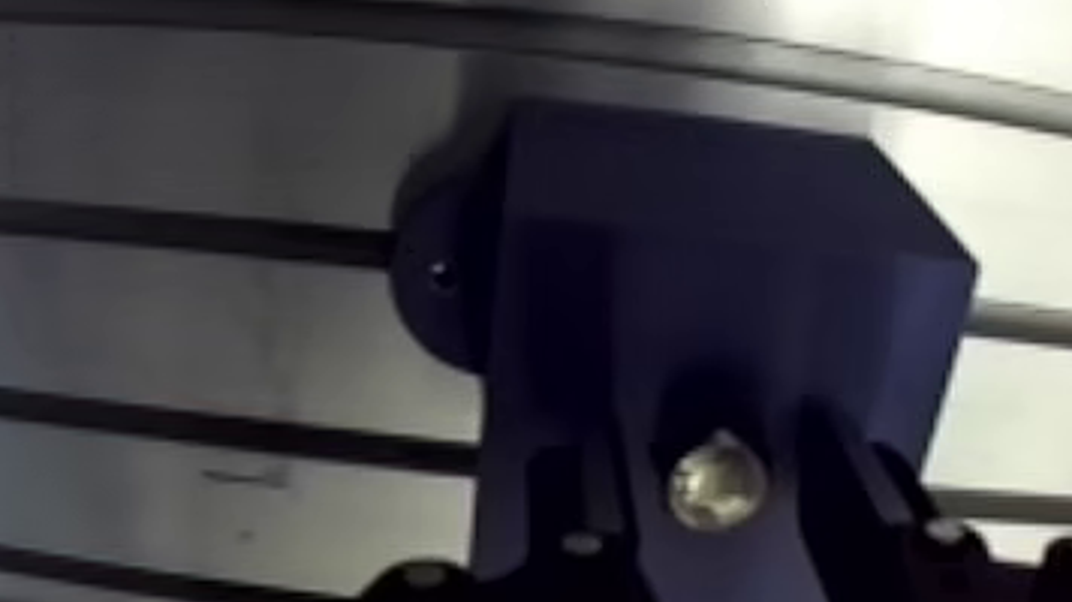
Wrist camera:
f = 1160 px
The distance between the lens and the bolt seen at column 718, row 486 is 176 mm.
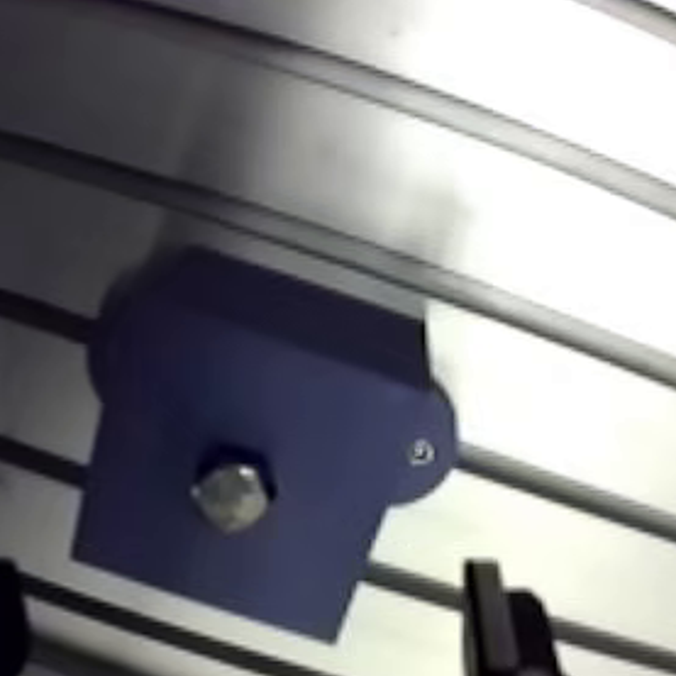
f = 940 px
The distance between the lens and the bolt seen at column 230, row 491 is 217 mm.
